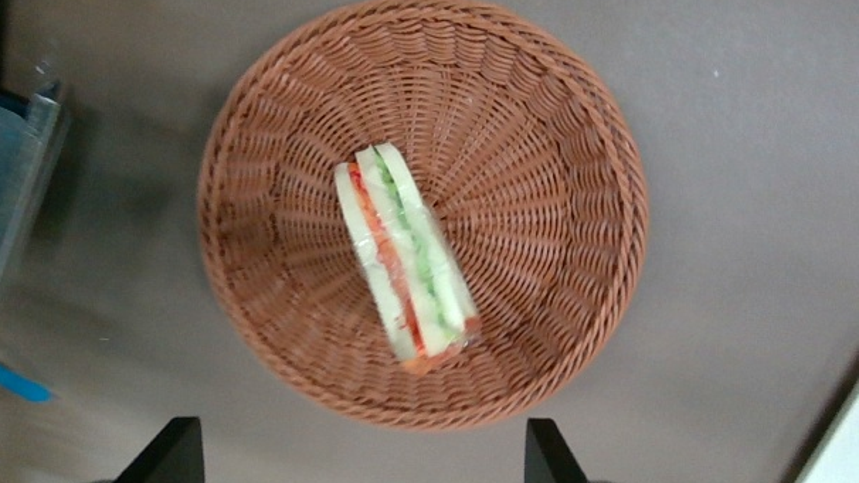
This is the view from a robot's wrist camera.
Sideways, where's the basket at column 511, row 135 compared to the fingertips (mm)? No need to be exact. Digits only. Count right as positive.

82

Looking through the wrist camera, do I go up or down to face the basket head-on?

up

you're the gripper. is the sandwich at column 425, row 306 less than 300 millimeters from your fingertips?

Yes

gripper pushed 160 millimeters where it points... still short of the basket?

Yes

